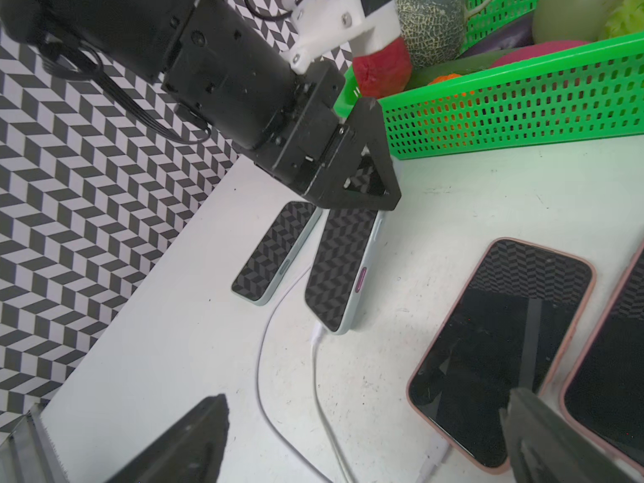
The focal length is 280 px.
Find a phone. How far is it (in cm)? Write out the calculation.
Location: (497, 347)
Endpoints: (449, 441), (545, 247)
Size in the image = sqrt((545 - 449)**2 + (441 - 247)**2) = 216 px
Physical size ~ 14.5 cm
Depth = focal length * physical size / size in the image = 280 * 14.5 / 216 = 18.8 cm
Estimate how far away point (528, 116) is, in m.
0.251
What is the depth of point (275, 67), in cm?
16.2
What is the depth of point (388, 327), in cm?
23.6
